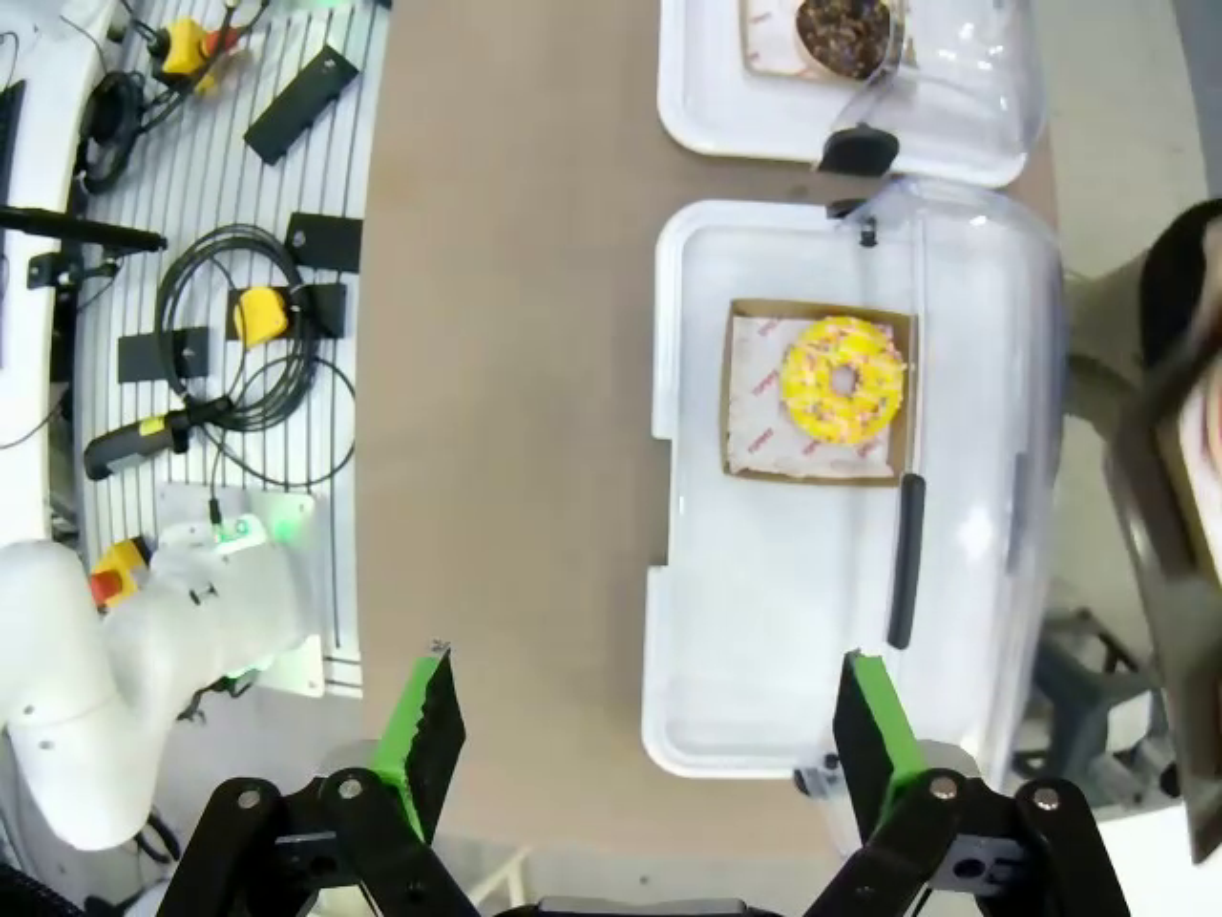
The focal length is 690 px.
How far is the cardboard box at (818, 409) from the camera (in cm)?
51.8
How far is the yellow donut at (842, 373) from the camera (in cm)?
50.9
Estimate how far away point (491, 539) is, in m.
0.56
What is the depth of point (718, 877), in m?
1.48
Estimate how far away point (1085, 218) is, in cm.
126.4
